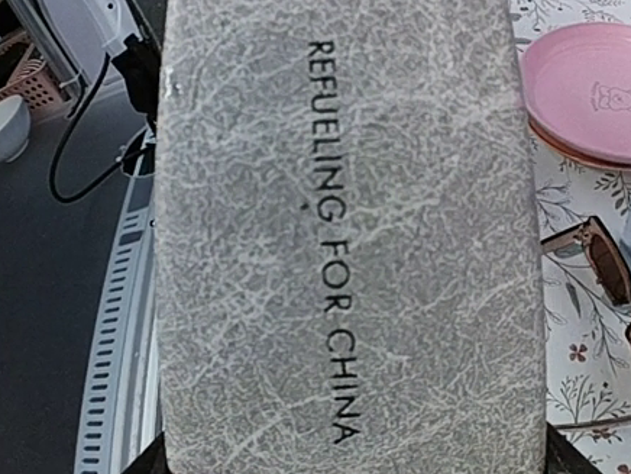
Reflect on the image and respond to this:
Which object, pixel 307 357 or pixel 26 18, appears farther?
pixel 26 18

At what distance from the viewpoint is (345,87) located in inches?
3.05

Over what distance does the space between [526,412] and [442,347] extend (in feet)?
0.060

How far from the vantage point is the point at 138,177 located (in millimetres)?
542

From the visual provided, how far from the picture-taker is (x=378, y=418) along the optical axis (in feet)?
0.242

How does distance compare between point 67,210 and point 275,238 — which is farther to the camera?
point 67,210

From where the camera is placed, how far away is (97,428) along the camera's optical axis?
14.50 inches

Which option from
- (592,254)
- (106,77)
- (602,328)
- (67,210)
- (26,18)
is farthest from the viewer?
(106,77)

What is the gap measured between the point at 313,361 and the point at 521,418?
3.5 centimetres

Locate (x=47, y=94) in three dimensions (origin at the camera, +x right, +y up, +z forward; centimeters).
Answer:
(-44.2, 22.1, 70.3)

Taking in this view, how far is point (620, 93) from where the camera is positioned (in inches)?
15.34

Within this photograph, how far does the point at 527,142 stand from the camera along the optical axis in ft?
0.245

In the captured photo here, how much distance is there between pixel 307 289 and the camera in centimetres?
7.6

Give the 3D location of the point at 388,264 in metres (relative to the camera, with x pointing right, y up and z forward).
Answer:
(0.011, -0.004, 0.075)

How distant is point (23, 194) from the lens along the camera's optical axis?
60.5cm

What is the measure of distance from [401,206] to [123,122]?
63.1 cm

